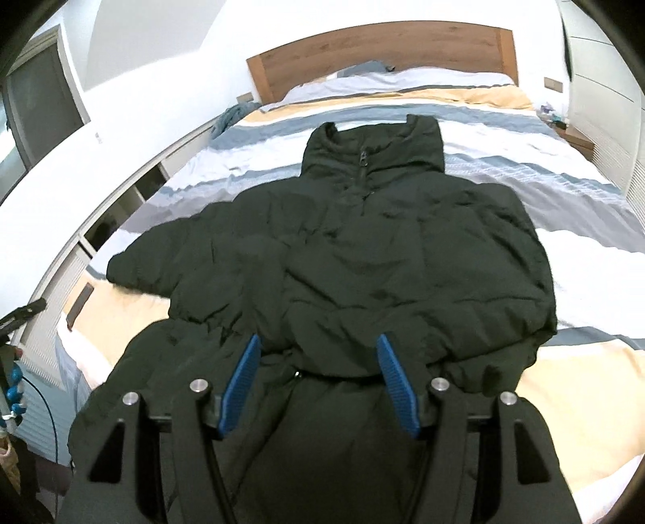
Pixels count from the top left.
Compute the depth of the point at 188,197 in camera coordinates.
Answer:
67.7 cm
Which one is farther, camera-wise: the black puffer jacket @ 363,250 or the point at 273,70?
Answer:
the point at 273,70
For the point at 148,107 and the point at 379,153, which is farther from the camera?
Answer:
the point at 148,107
